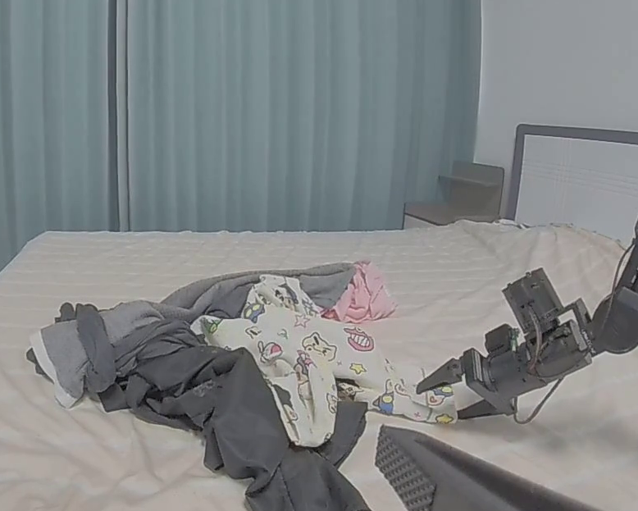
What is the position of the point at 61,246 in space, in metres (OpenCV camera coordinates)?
(-0.773, -0.020, 1.124)

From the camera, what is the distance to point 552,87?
1718 millimetres

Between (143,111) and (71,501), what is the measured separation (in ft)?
4.812

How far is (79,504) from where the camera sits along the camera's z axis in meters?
0.344

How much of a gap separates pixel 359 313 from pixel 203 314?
32.6cm

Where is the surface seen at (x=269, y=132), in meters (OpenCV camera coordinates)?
(-0.190, -0.507, 1.717)

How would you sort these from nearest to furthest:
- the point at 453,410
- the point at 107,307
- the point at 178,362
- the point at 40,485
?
the point at 40,485, the point at 178,362, the point at 453,410, the point at 107,307

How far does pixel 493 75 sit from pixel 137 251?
6.085ft

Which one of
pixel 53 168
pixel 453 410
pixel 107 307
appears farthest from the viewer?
pixel 53 168

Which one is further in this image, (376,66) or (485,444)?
(376,66)

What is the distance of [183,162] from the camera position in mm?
1604

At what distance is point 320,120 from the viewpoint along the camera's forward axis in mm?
1803

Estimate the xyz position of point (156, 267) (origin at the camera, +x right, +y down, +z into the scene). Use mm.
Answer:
(-416, 35, 1042)

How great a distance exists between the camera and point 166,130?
60.57 inches

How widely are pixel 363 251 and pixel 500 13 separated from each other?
1.444 metres

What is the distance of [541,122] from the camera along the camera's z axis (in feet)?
5.925

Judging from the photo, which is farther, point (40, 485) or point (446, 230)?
point (446, 230)

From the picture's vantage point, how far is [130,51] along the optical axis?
1.388 metres

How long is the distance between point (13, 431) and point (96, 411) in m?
0.112

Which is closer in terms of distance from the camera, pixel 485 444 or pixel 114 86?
pixel 485 444

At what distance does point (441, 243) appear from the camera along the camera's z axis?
5.098 ft

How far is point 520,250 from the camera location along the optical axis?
1.359m

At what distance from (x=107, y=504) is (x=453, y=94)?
2220 mm
